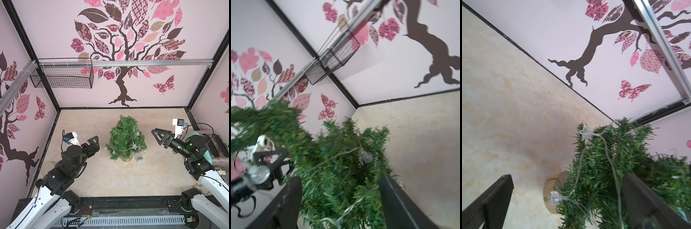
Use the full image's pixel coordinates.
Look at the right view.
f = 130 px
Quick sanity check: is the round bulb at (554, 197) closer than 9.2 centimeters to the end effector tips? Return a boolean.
false

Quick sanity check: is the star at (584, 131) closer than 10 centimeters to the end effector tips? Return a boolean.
false

